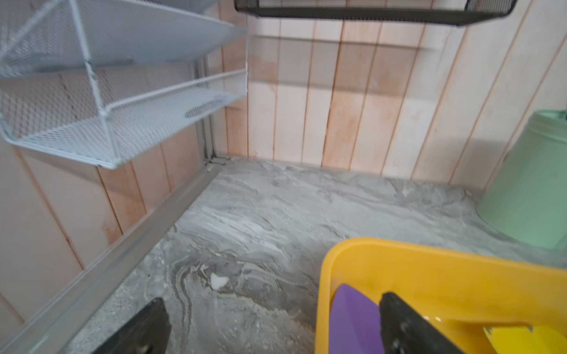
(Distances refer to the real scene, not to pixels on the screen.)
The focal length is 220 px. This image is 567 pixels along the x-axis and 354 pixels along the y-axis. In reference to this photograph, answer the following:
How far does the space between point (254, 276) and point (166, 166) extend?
29.0 centimetres

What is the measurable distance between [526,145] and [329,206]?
0.268m

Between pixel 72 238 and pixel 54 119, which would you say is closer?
pixel 54 119

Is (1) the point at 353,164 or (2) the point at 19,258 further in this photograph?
(1) the point at 353,164

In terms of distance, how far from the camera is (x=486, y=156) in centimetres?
44.4

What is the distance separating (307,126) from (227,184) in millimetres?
209

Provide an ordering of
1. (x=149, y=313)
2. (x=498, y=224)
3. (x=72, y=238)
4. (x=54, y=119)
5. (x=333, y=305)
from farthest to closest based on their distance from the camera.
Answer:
(x=498, y=224), (x=72, y=238), (x=54, y=119), (x=333, y=305), (x=149, y=313)

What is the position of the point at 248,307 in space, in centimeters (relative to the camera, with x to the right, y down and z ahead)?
(-3.7, 12.6, 22.1)

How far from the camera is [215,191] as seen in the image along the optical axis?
39.2 cm

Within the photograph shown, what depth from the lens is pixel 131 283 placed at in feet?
0.764

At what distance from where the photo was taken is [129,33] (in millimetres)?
201

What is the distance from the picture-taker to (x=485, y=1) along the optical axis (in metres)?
0.288

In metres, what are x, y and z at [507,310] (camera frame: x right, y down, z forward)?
(0.198, 0.111, 0.200)

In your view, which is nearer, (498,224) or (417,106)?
(498,224)

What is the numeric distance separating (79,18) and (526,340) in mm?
390

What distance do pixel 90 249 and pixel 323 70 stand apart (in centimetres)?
47.3

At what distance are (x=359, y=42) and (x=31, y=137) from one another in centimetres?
46.8

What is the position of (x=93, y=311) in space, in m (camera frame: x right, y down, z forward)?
(-0.190, 0.125, 0.207)

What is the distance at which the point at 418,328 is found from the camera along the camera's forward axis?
2.98 inches

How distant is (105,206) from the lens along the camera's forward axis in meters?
0.309

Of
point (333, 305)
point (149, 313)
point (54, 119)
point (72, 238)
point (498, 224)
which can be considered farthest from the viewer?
point (498, 224)

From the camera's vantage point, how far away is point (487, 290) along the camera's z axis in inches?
7.79

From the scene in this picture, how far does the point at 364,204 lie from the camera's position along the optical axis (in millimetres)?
383
